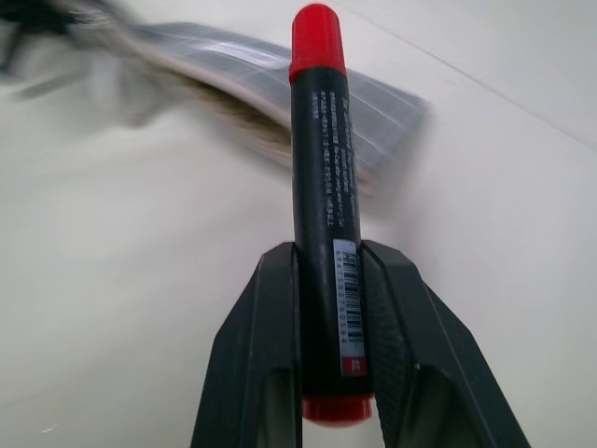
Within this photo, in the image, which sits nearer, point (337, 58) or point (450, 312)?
point (450, 312)

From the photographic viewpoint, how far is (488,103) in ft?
0.910

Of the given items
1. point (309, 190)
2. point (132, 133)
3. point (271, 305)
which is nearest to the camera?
point (271, 305)

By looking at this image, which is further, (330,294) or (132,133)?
(132,133)

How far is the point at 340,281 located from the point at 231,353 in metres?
0.031

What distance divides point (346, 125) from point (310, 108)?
0.036ft

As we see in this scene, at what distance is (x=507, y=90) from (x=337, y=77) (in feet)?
0.836

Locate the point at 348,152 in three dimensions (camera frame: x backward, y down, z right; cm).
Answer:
(-9.8, -1.9, 1.5)

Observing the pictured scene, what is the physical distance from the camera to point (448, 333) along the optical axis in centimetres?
6.2

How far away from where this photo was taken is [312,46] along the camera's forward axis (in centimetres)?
10.9

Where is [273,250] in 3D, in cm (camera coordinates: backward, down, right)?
(-8.5, 0.6, -0.5)

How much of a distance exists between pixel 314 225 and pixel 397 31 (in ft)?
1.069

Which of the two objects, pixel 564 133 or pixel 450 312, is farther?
pixel 564 133

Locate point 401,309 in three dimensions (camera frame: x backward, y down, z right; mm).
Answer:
(-64, 15, 19)

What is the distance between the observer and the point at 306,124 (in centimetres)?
10.0

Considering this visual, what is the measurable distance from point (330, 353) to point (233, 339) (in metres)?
0.023

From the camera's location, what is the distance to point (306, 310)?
8.0 cm

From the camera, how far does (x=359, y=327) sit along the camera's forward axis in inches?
3.07

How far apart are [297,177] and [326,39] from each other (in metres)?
0.046

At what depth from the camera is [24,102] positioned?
0.779 ft

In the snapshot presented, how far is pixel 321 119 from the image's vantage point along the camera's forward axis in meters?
0.099

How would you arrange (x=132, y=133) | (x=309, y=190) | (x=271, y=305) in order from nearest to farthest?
(x=271, y=305) → (x=309, y=190) → (x=132, y=133)

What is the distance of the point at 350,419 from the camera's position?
0.074m
